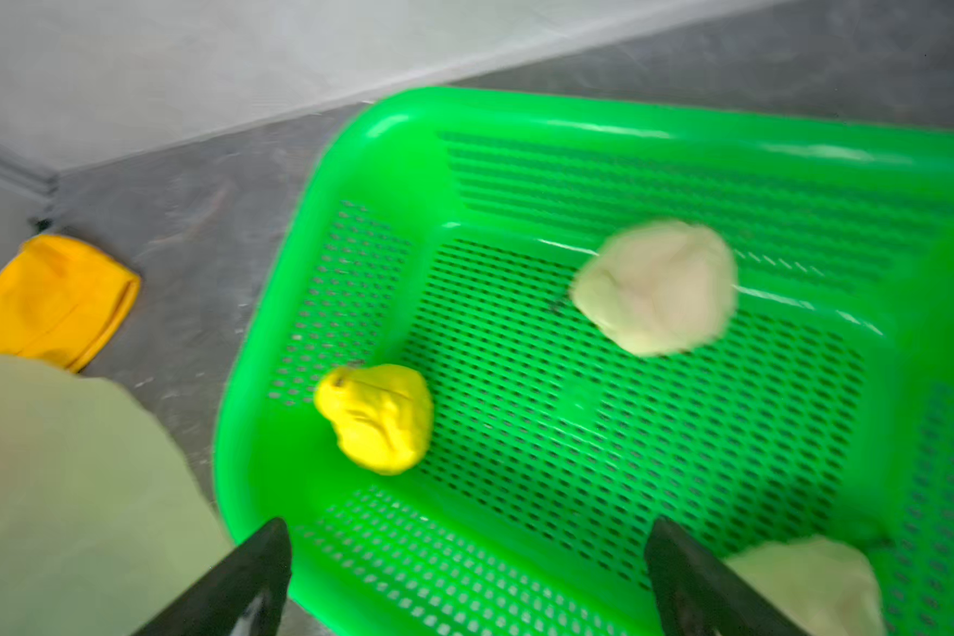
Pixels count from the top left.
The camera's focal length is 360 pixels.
Q1. Give me the side offset to the green basket at [833, 424], measured from the fingertips. (in cm) Tell me briefly.
A1. From here, 19.8cm right.

Q2. Give me the side offset to the yellow cloth at [377, 405], measured from the fingertips. (in cm) Tell me briefly.
A2. From here, 6.5cm left.

Q3. Along the approach axis, how far is the green basket at [833, 424] ahead of the jaws in cm? Tell me briefly.
A3. About 9.8cm.

Q4. Going 10cm along the direction the fingers point: short of the yellow cloth at [377, 405] still? Answer yes or no.
A4. Yes.

